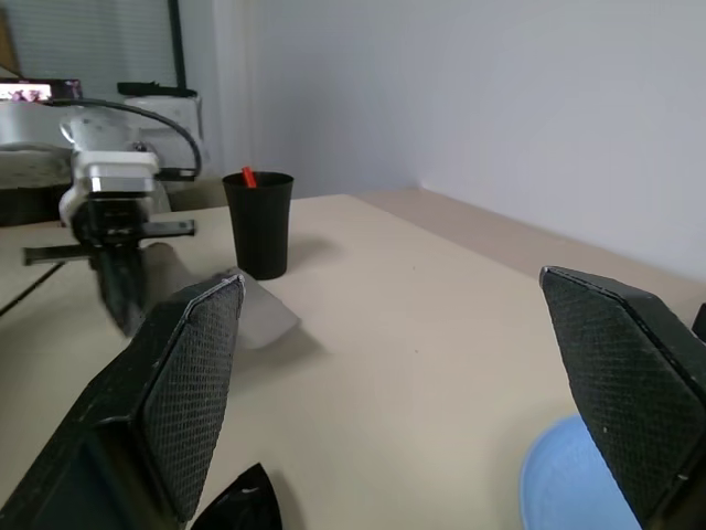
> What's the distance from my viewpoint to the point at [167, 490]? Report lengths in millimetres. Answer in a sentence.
The distance between the lens and the point at [167, 490] is 62 millimetres.
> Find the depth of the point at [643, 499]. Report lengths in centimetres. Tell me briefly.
The point at [643, 499] sits 6.6 centimetres from the camera.
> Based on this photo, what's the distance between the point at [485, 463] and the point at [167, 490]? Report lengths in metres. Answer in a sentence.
The segment joining the point at [485, 463] and the point at [167, 490] has a length of 0.269 metres.
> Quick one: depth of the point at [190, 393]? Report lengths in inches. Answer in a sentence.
The estimated depth of the point at [190, 393] from the camera is 2.7 inches.
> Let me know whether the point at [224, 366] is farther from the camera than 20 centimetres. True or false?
False.
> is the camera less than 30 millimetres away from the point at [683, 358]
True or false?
False.
